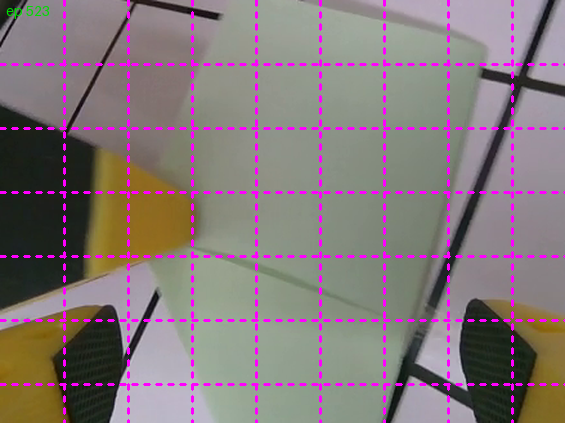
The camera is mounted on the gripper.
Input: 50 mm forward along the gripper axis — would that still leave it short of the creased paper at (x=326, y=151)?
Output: Yes
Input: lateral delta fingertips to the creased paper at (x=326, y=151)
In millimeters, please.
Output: Right 15 mm
